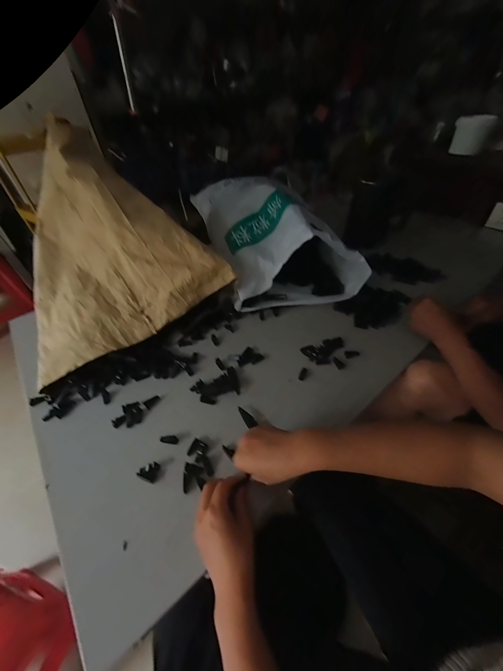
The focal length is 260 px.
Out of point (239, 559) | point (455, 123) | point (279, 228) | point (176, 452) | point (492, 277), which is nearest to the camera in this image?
point (239, 559)

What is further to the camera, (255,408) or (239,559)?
(255,408)

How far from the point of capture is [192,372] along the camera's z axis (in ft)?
1.846

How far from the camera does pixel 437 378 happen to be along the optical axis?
497 millimetres

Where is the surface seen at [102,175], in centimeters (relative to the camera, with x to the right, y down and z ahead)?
(-38.0, -40.8, 66.6)

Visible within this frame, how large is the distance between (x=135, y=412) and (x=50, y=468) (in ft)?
0.482

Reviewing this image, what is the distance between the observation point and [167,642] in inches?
14.47

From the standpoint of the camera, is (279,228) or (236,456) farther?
(279,228)

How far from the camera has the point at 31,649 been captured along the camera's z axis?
61.4cm

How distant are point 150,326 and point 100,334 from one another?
10.1 cm

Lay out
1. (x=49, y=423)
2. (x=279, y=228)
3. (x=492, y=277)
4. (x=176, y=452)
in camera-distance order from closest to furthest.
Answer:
1. (x=176, y=452)
2. (x=49, y=423)
3. (x=279, y=228)
4. (x=492, y=277)

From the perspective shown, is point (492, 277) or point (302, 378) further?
point (492, 277)

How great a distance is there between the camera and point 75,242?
2.145ft

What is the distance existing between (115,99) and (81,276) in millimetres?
1450

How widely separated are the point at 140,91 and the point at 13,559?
243.5 centimetres

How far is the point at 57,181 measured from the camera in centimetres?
65.1

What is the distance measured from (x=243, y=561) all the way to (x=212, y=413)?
23.0cm

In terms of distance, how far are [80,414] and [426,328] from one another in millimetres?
723

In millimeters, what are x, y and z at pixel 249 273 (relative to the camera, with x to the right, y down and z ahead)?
(-5, -155, 654)

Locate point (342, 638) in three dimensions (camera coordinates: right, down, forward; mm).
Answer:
(148, 493, 423)

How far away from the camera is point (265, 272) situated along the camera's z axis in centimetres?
62.9

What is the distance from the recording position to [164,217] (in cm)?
63.0

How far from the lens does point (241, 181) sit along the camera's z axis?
866 millimetres
